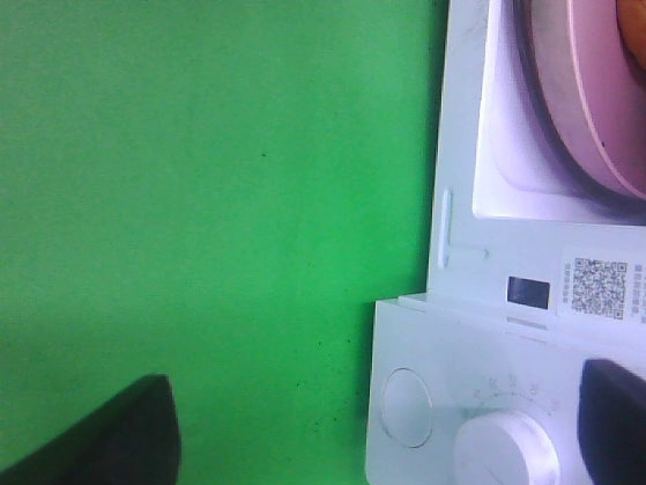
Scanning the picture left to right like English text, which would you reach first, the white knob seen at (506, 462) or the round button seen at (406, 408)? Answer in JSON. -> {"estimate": "the round button"}
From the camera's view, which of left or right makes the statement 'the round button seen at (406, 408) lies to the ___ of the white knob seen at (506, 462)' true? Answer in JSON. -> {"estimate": "left"}
